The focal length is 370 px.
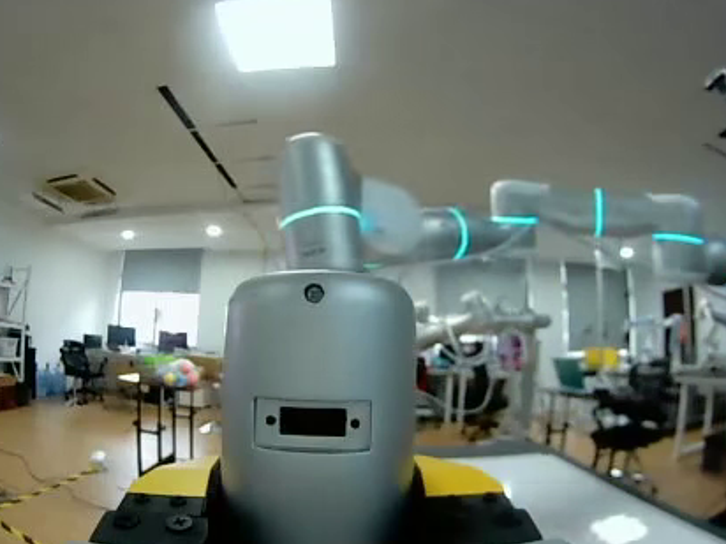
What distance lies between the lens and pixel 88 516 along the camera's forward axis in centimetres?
123.2

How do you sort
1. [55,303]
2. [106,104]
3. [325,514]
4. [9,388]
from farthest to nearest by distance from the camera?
[55,303], [9,388], [106,104], [325,514]

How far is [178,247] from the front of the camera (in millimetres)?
5295

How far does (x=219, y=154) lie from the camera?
9.929 feet

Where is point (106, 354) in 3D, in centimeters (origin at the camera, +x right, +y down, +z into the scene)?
(-337.3, 105.7, 401.2)

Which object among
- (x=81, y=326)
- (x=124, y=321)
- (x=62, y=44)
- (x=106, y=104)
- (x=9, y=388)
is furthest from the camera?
(x=124, y=321)

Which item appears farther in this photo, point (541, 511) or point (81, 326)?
point (81, 326)

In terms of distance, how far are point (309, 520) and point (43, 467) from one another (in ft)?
9.563

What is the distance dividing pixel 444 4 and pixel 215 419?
4.700m

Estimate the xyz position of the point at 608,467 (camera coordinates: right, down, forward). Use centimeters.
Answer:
(165.4, 121.1, 180.1)

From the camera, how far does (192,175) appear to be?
11.063 ft

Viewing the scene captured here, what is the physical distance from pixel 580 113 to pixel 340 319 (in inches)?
119.57

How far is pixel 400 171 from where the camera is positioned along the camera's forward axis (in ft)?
11.399

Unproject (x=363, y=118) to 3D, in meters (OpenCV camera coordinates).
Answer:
(0.027, -1.156, 2.653)

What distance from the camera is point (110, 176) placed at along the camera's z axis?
3.143 m

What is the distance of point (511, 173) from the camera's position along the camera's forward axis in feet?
10.893

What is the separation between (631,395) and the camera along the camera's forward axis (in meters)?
1.783

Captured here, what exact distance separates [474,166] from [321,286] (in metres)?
3.506

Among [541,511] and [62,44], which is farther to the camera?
[62,44]

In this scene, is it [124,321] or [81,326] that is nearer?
[81,326]

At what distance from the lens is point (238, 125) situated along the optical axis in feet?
8.686

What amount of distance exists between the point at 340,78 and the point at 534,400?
8.005 feet

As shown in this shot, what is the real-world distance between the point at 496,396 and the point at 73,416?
16.241ft
